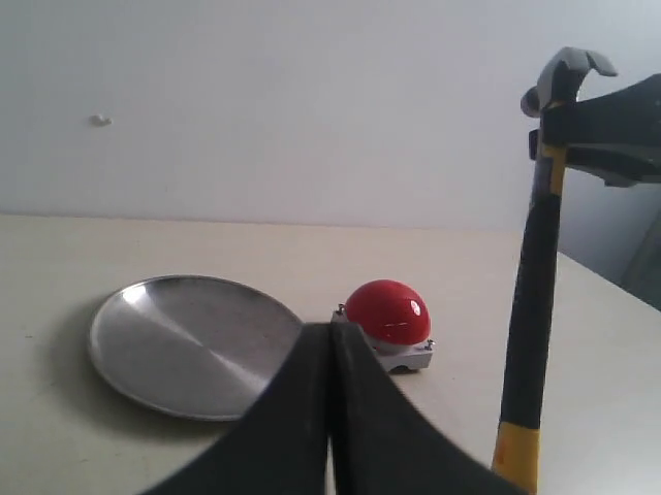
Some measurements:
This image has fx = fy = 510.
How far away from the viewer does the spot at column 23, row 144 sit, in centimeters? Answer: 56.5 centimeters
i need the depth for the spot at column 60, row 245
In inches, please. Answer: 22.0 inches
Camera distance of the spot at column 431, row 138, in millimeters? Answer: 845 millimeters
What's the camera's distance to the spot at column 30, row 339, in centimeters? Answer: 42.1 centimeters
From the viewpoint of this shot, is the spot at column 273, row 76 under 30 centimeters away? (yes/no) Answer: No
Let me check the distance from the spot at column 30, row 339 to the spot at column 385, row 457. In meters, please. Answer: 0.439 meters
